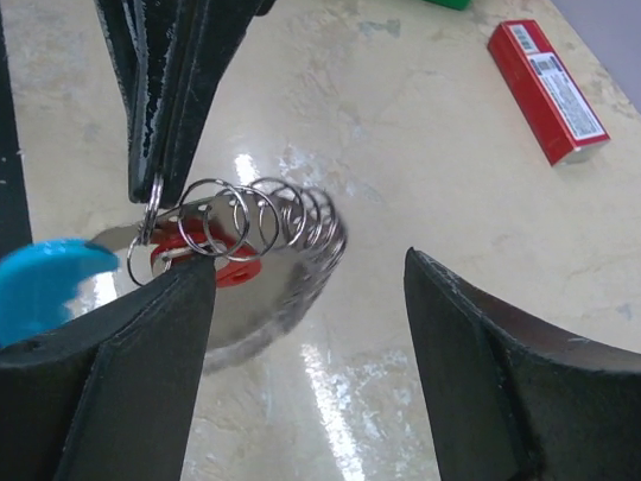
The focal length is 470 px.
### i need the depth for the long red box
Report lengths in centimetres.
around 50.0 cm

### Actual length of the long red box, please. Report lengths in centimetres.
around 19.0 cm

